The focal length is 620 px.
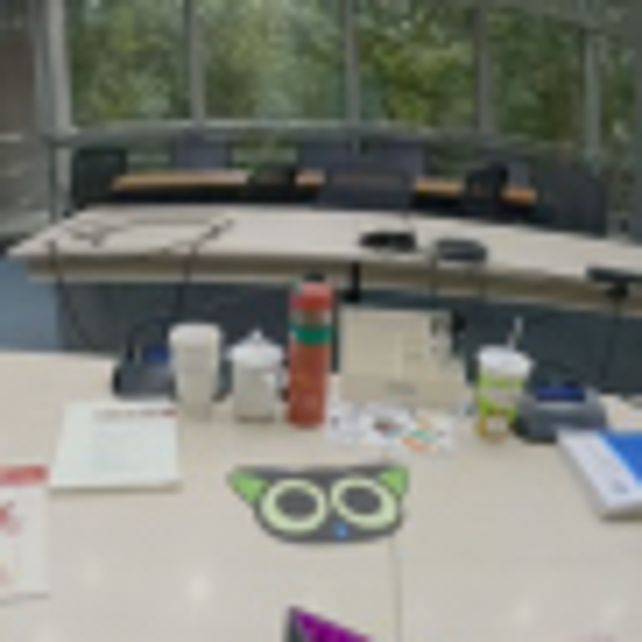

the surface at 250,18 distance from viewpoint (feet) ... 16.3
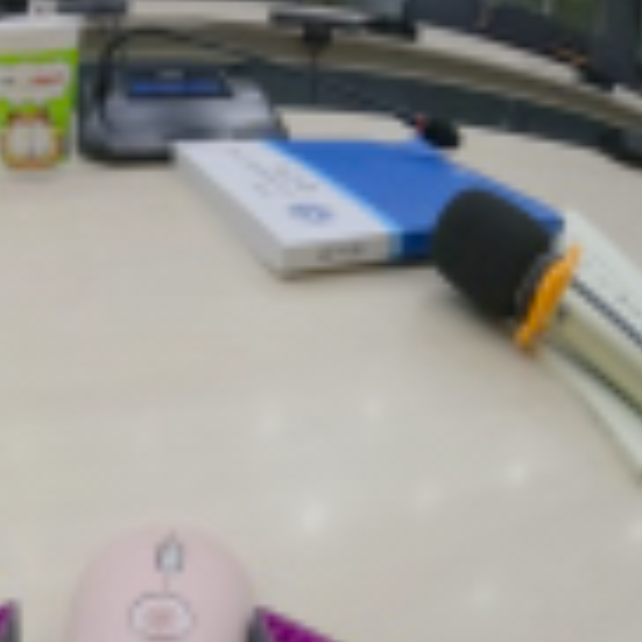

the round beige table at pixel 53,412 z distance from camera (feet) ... 0.8
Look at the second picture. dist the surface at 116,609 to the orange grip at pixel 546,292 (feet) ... 1.0
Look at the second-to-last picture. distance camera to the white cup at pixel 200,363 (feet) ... 3.1
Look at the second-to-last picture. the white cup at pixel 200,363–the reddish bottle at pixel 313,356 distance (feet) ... 0.6
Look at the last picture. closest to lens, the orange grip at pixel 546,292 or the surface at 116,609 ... surface at 116,609
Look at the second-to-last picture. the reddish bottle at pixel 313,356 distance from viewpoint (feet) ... 3.1
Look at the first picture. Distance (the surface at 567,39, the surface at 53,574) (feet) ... 20.4
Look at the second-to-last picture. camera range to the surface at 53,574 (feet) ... 2.0
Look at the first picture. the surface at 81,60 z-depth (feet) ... 16.1
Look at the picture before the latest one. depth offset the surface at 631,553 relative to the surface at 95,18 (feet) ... -13.4
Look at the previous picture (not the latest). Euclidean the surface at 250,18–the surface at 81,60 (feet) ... 5.1
